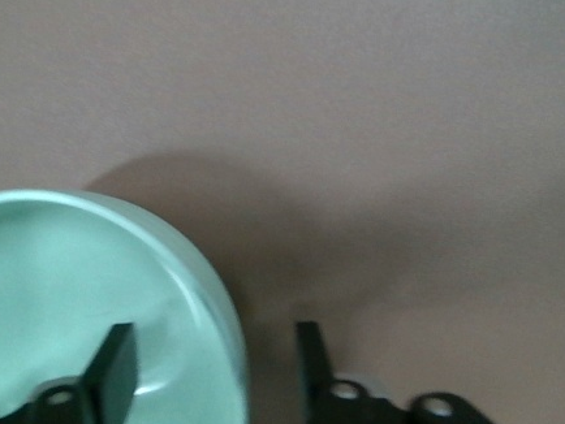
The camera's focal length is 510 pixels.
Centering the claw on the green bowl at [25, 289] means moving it 7.3 centimetres to the left and 0.9 centimetres up.
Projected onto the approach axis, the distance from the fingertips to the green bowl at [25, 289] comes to 2.5 centimetres.
